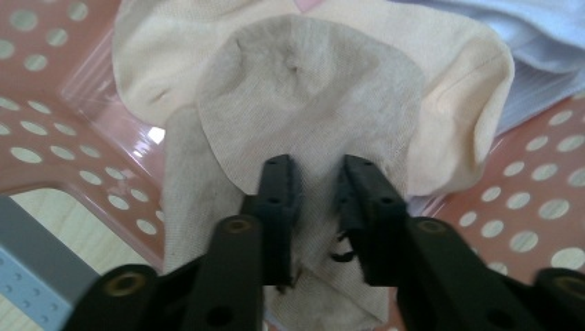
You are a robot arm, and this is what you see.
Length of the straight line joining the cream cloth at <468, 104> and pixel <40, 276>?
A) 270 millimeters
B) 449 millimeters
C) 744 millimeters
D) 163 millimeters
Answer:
D) 163 millimeters
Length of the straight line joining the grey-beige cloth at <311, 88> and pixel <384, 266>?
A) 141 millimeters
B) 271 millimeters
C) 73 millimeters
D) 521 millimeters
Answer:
C) 73 millimeters
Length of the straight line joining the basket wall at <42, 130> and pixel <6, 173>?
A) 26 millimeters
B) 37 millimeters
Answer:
B) 37 millimeters
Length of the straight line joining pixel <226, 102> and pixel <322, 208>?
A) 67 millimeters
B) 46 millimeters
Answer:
A) 67 millimeters
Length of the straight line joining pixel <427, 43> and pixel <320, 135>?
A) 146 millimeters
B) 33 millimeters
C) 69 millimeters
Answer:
C) 69 millimeters
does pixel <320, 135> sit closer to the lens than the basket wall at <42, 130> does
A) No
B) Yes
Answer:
B) Yes
